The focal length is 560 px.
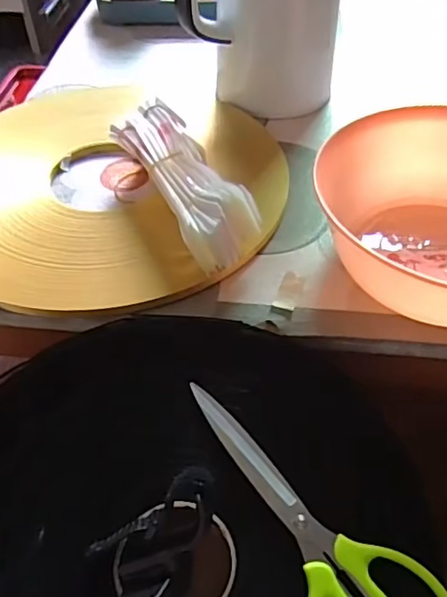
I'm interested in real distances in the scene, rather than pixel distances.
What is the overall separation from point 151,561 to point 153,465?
71mm

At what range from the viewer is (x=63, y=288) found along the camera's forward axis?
1.612 ft

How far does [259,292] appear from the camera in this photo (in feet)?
1.64

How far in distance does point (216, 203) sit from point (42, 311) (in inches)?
6.94

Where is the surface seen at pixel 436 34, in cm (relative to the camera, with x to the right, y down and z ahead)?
(31.9, -39.4, 85.2)

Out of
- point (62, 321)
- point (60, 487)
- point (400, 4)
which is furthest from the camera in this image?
point (400, 4)

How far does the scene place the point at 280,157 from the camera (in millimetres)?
619

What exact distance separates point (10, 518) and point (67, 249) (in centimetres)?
24.3

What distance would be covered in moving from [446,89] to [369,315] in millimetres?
432

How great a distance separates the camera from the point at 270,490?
391 millimetres

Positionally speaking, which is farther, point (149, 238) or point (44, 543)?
point (149, 238)

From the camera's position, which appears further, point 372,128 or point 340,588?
point 372,128

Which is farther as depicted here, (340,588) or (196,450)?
(196,450)

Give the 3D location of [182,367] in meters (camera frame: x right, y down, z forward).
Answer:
(-0.031, 0.053, 0.428)

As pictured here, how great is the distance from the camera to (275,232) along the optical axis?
1.823 ft

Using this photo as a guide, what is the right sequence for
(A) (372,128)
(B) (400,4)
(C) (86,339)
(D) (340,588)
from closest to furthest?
1. (D) (340,588)
2. (C) (86,339)
3. (A) (372,128)
4. (B) (400,4)

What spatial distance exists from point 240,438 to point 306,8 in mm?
491

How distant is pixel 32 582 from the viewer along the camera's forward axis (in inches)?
14.36

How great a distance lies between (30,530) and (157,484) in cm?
9.2

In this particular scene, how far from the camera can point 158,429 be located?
414 millimetres

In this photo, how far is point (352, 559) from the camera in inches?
14.49

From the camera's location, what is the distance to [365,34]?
2.816ft

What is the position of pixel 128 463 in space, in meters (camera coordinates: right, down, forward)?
(-0.069, 0.121, 0.404)
